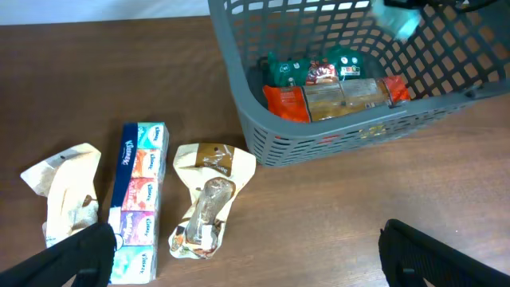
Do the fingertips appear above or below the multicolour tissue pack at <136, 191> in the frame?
below
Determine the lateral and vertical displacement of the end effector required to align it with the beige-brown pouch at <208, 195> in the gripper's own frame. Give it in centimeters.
left 8.2 cm; down 20.6 cm
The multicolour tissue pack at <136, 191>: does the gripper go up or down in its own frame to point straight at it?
down
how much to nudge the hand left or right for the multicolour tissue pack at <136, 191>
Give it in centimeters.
left 19.7 cm
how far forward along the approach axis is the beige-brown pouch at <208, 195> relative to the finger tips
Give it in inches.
approx. 11.5 in
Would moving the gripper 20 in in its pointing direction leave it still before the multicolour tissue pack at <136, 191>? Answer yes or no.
no
